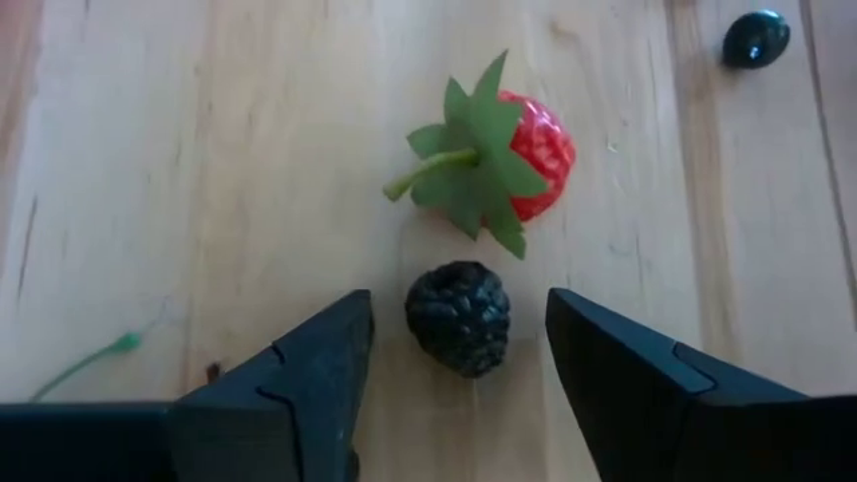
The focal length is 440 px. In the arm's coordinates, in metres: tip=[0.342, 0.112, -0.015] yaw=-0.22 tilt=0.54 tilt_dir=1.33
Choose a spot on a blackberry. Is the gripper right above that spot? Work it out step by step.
Blackberry: pixel (459, 317)
Going straight down, the gripper lands at: (467, 315)
Error right in the picture ≈ -0.003 m
Error up in the picture ≈ -0.001 m
Picture right, in the arm's axes = (cos(yaw), sin(yaw)) = (cos(-0.22), sin(-0.22)) = (0.976, -0.218)
Picture up, in the arm's axes = (-sin(yaw), cos(yaw)) = (0.218, 0.976)
Move = error right · picture right + error up · picture up = -0.003 · (0.976, -0.218) + (-0.001) · (0.218, 0.976) = (-0.003, 0.000) m
New position = tip + move = (0.342, 0.112) + (-0.003, 0.000) = (0.339, 0.112) m
Length of the move = √((-0.003)² + 0.000²) = 0.003 m
Lined up (within 0.02 m)? 0.003 < 0.02, so yes
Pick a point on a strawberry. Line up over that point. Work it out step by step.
Strawberry: pixel (526, 151)
Going straight down, the gripper lands at: (467, 315)
Error right in the picture ≈ 0.010 m
Error up in the picture ≈ 0.032 m
Picture right, in the arm's axes = (cos(yaw), sin(yaw)) = (cos(-0.22), sin(-0.22)) = (0.976, -0.218)
Picture up, in the arm's axes = (-sin(yaw), cos(yaw)) = (0.218, 0.976)
Move = error right · picture right + error up · picture up = 0.010 · (0.976, -0.218) + 0.032 · (0.218, 0.976) = (0.017, 0.029) m
New position = tip + move = (0.342, 0.112) + (0.017, 0.029) = (0.359, 0.141) m
Length of the move = √(0.017² + 0.029²) = 0.034 m
Lined up to begin with (within 0.02 m)? 0.034 ≥ 0.02, so no
